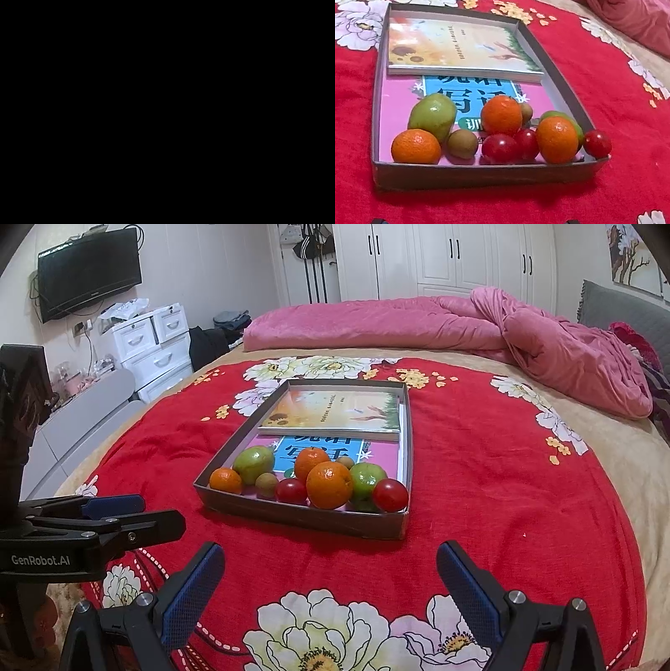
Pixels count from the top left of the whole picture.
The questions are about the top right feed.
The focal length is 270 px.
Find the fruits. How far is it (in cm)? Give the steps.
Position in the image: (502, 131)
Opposite edges: (481, 114), (522, 116)
Size in pixels = √((522 − 481)² + (116 − 114)²) = 41 px
True size ≈ 3.9 cm
Depth = focal length × true size / size in pixels = 270 × 3.9 / 41 = 25.7 cm
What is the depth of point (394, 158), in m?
0.200
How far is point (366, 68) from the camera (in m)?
0.284
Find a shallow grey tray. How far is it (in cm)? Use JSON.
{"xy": [484, 179], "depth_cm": 22.2}
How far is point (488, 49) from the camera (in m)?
0.367
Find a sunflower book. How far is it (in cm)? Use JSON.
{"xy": [457, 48], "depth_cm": 34.7}
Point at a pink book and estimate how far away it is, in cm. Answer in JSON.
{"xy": [396, 106], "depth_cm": 26.3}
